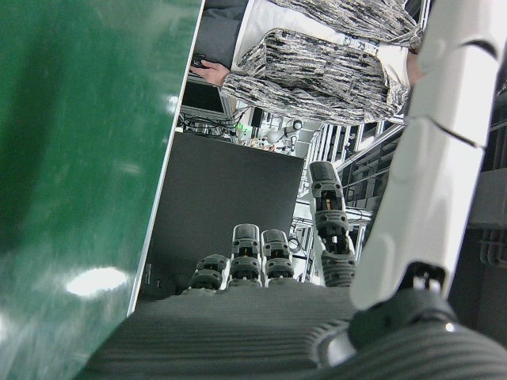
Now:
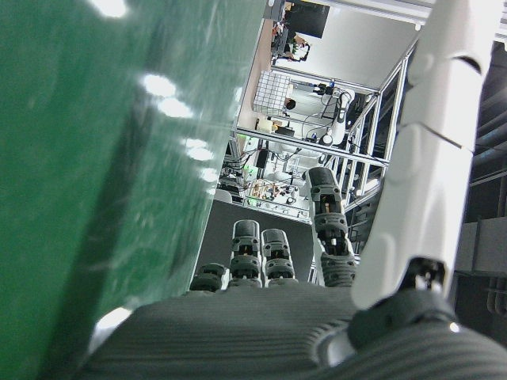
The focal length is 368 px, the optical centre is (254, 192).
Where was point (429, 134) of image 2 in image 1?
moved
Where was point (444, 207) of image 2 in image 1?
moved
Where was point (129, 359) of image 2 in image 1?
on the gripper
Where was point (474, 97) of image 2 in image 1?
moved
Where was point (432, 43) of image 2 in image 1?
moved
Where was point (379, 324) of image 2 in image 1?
on the gripper
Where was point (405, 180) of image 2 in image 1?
moved
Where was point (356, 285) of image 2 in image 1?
on the gripper
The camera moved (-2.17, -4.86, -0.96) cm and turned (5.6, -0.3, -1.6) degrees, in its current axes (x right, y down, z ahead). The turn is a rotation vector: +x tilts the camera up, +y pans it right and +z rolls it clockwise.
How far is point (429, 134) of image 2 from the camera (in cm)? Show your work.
Same point in image 1: it moved, so can't triangulate
Depth ≈ 7.1 cm
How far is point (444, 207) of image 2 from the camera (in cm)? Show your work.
Same point in image 1: it moved, so can't triangulate
Depth ≈ 6.9 cm
